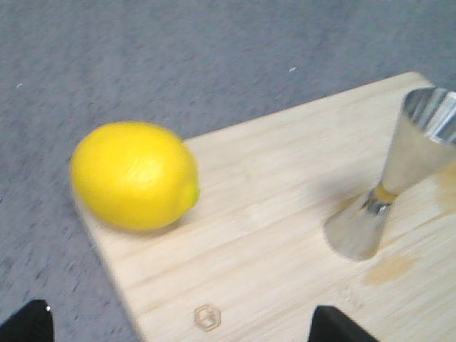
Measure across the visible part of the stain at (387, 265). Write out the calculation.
Real size ~ 1.7 cm
Opposite edges: (384, 257), (392, 279)
Size in pixels = sqrt((392 - 384)**2 + (279 - 257)**2) = 23 px
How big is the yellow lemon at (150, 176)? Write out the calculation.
Real size ~ 7.8 cm
Opposite edges: (71, 176), (197, 176)
Size in pixels = 197 - 71 = 126 px
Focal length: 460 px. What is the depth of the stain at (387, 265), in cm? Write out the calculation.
Depth = focal length * real size / size in pixels = 460 * 1.7 / 23 = 34.0 cm
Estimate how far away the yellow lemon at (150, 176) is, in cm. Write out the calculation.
Depth = focal length * real size / size in pixels = 460 * 7.8 / 126 = 28.5 cm
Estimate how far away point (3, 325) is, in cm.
9.6
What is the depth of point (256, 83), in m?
0.466
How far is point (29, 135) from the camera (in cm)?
37.8
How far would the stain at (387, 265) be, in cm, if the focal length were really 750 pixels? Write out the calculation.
Depth = focal length * real size / size in pixels = 750 * 1.7 / 23 = 55.4 cm
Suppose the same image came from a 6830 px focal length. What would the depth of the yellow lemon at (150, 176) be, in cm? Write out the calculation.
Depth = focal length * real size / size in pixels = 6830 * 7.8 / 126 = 422.8 cm
